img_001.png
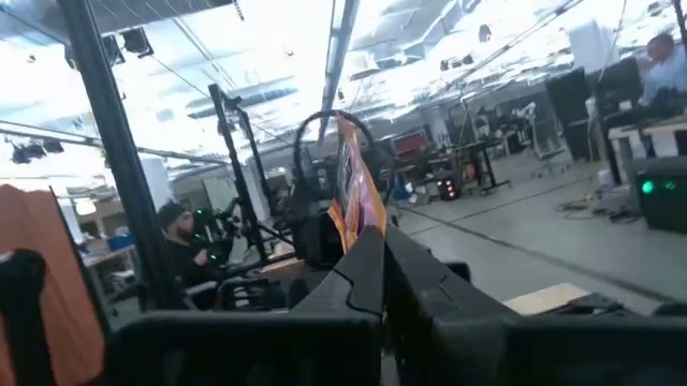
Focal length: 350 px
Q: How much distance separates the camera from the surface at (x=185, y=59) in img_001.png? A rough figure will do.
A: Around 428 cm.
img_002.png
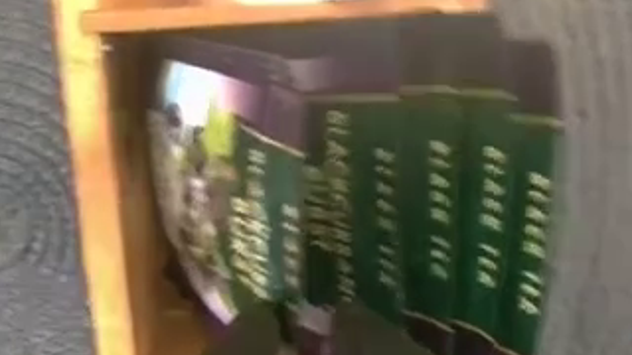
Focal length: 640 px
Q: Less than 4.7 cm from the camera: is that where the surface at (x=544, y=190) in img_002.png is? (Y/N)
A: N
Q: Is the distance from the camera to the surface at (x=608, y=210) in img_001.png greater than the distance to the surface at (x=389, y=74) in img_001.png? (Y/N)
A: N
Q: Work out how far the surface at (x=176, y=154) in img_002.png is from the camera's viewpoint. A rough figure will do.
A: 12 cm.
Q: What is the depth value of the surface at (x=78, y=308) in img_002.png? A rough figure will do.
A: Close to 18 cm.
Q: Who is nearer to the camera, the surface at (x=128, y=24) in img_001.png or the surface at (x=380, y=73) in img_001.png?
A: I'd say the surface at (x=128, y=24) in img_001.png.
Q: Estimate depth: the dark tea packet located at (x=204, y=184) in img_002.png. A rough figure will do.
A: I'd estimate 12 cm.
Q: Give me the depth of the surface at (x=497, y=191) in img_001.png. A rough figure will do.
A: Approximately 583 cm.
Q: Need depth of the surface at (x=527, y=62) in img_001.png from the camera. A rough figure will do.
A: 535 cm, roughly.
